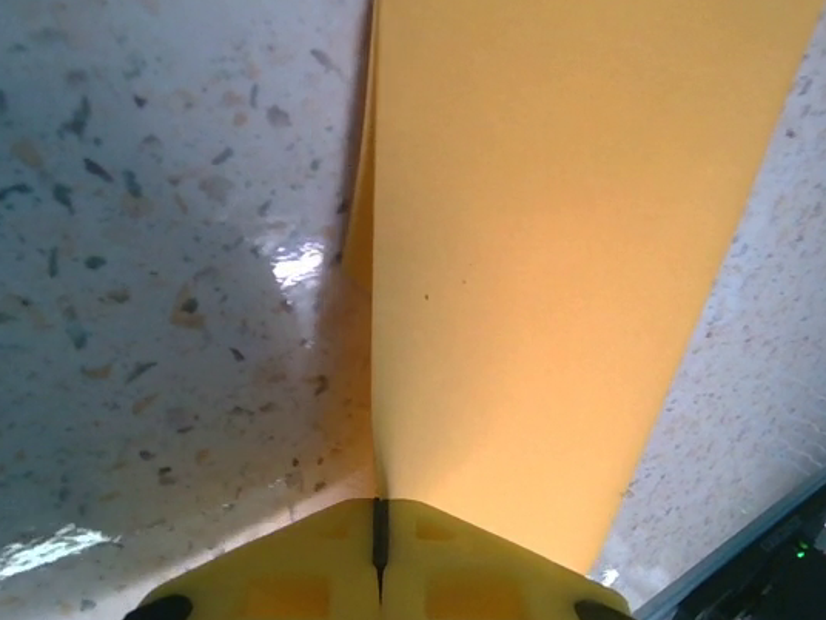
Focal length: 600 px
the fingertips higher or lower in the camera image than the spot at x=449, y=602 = Higher.
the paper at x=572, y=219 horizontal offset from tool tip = Right by 1.2 inches.
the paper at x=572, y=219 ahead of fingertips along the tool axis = 1.2 inches.
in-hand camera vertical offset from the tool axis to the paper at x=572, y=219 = Up by 1.6 inches.
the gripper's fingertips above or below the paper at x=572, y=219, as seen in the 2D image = Below.
